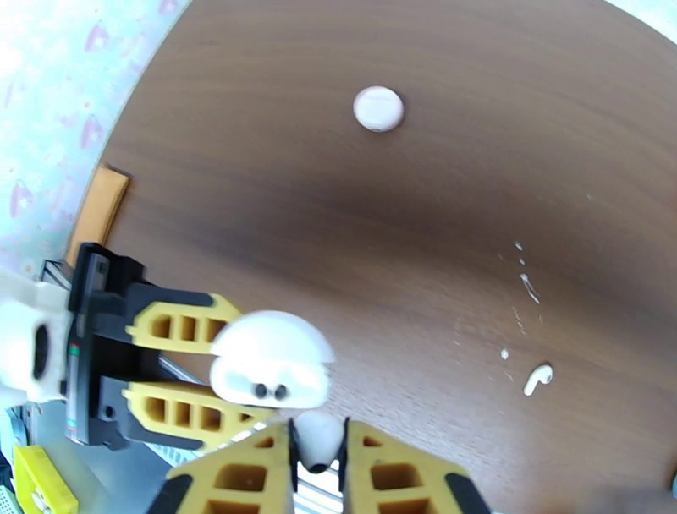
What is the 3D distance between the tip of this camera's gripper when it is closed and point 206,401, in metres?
0.07

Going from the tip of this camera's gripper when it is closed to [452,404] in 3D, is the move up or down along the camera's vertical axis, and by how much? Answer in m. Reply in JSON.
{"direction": "down", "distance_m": 0.080}

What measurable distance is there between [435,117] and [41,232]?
65.8cm

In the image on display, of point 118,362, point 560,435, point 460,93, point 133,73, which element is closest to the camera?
point 118,362

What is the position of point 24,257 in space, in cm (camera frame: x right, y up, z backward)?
(-54.4, 0.4, -46.2)

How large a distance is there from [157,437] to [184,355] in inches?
10.57

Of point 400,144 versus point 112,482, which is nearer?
point 400,144

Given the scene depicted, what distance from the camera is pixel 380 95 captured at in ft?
1.10

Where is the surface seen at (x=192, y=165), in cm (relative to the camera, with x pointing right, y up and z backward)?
(-16.7, 12.0, -42.0)

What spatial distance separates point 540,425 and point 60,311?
1.209 feet

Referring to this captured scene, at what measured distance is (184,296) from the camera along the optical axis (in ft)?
0.46

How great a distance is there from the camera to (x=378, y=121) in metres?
0.33

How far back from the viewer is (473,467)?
264mm

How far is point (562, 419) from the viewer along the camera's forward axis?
0.24 meters

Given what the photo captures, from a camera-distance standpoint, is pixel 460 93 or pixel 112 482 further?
pixel 112 482

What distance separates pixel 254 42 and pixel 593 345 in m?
0.56

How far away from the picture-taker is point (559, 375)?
255mm

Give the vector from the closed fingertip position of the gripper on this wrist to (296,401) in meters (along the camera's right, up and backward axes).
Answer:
(-0.013, -0.008, -0.046)

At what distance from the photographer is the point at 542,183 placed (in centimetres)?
28.9

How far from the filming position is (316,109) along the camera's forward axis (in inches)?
14.88

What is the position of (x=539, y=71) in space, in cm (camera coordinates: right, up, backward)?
(24.8, 21.6, -30.3)

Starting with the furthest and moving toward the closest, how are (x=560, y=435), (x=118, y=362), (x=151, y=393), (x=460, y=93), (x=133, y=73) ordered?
(x=133, y=73) > (x=460, y=93) > (x=560, y=435) > (x=118, y=362) > (x=151, y=393)

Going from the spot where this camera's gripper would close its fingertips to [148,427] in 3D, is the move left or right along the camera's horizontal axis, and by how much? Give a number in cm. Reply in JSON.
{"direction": "left", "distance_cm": 7.6}

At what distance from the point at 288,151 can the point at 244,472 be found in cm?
35.2

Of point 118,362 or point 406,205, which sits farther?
point 406,205

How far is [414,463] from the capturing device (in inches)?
2.59

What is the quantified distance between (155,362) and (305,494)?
23.5 centimetres
